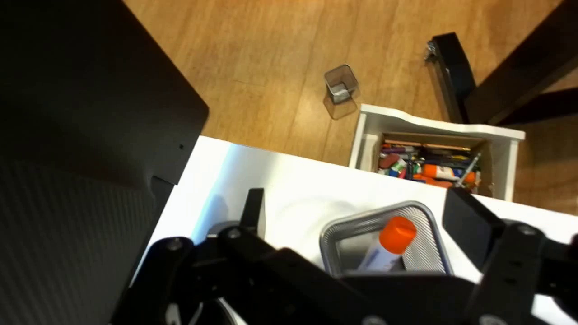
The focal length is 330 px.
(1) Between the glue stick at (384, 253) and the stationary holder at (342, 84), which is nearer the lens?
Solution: The glue stick
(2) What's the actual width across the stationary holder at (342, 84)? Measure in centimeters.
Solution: Approx. 13.7 cm
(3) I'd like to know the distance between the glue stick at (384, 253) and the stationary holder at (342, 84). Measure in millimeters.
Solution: Approx. 954 mm
